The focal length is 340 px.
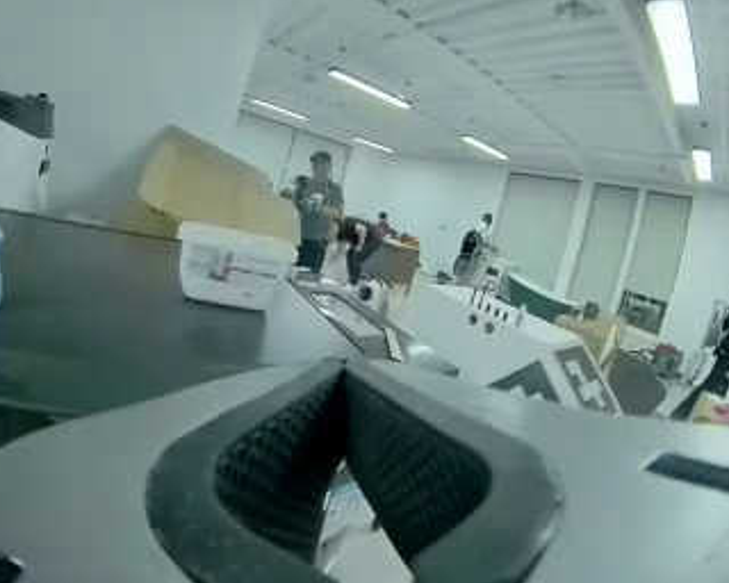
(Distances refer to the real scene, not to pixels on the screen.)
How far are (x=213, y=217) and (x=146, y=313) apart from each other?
25.22 inches

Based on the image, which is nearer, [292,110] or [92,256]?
[92,256]

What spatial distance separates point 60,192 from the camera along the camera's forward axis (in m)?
1.08

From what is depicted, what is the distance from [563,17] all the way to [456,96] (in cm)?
252.5

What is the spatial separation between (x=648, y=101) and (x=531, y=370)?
12.026 feet

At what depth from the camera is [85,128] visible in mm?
1040

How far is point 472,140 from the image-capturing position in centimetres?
456.5

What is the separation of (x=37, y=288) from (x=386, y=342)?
3.526 feet

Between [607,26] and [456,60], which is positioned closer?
[607,26]

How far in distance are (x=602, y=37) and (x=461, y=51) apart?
1257 millimetres

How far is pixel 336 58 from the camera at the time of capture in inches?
129.73

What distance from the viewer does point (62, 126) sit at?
0.97m

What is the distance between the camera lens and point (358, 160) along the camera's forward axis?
5559 mm

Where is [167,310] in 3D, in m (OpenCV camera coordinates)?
(-0.242, 0.034, 0.396)

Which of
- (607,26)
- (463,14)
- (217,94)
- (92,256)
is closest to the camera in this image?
(92,256)

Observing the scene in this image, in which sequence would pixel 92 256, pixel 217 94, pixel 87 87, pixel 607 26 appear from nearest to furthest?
pixel 92 256, pixel 87 87, pixel 217 94, pixel 607 26

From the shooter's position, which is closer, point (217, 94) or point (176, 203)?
point (176, 203)

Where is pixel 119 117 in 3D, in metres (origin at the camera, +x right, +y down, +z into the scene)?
(-1.049, -0.690, 1.113)

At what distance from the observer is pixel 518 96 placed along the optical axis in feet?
10.46

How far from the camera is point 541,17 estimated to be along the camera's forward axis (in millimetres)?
1782

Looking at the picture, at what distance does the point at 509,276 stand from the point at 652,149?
2709 mm

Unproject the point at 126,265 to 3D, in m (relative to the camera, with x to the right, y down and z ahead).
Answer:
(-0.368, -0.024, 0.467)

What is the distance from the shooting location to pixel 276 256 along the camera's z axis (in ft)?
1.49
